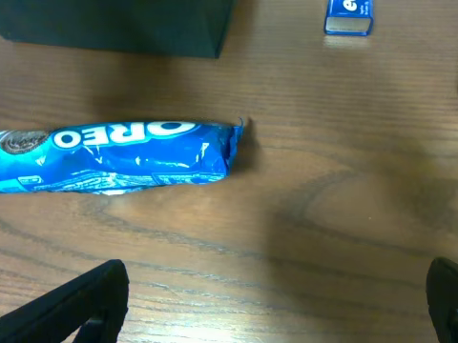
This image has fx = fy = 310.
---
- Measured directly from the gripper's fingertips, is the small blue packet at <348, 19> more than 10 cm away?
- Yes.
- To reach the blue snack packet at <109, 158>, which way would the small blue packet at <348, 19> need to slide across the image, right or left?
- Left.
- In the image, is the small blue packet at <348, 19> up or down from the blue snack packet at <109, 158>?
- Up.
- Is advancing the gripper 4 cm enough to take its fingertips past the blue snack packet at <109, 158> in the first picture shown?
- No.
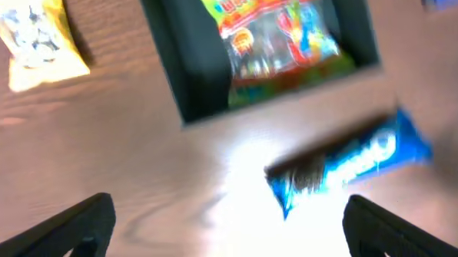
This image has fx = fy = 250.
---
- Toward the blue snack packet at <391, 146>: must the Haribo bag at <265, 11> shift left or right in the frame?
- Right.
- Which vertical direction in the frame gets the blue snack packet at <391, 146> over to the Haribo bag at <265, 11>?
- Up.
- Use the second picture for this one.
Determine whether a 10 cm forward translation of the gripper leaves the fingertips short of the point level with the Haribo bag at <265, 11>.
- Yes.
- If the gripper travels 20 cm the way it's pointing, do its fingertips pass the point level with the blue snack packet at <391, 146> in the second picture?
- Yes.
